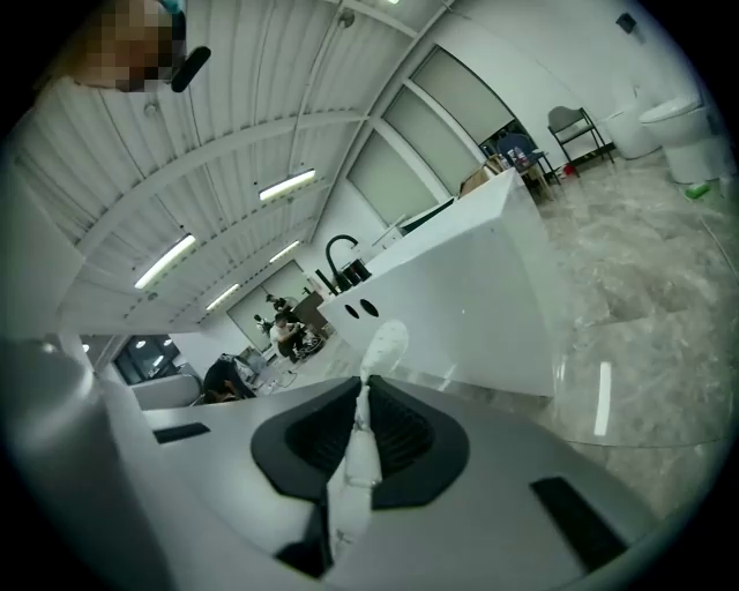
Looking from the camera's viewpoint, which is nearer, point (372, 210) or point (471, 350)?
point (471, 350)

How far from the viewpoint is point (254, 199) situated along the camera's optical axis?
2.79 m

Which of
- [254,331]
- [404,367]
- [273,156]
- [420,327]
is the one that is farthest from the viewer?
[254,331]

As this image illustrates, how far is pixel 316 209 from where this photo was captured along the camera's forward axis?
5.20 meters

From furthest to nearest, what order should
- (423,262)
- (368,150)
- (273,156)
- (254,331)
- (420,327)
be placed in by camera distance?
(254,331), (368,150), (273,156), (420,327), (423,262)

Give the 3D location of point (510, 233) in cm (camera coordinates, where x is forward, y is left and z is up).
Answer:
(23.1, -23.3, 9.7)

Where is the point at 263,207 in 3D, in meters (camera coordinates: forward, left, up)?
(3.214, 2.276, 1.855)

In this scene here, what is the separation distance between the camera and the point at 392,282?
0.53 meters

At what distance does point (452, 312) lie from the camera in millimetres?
434

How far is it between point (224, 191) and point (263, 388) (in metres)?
3.68

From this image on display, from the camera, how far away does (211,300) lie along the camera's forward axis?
13.010 ft

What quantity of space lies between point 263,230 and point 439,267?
484.8 centimetres

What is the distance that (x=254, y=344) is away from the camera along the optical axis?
5.24 meters

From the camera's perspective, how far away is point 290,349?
3.11 meters

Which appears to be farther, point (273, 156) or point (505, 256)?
point (273, 156)

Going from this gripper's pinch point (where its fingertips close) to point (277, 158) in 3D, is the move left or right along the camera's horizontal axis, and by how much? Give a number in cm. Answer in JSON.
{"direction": "left", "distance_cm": 154.6}

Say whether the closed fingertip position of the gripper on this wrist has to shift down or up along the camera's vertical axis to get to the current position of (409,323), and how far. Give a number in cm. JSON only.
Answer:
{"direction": "down", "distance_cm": 6.1}

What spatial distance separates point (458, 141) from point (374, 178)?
77.97 inches

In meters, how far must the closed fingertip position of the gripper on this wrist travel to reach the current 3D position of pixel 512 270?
0.32

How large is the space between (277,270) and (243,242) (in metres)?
2.00

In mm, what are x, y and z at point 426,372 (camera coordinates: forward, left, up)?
(821, -294, -407)

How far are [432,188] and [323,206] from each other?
3.44 m

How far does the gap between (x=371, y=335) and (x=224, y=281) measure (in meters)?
5.32

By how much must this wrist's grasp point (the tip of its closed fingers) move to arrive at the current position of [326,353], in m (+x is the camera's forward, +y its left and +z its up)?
(2.130, 0.570, -0.770)

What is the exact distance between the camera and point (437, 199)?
2.93 meters

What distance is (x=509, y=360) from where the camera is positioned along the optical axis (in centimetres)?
38.6

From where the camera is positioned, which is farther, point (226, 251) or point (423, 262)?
point (226, 251)
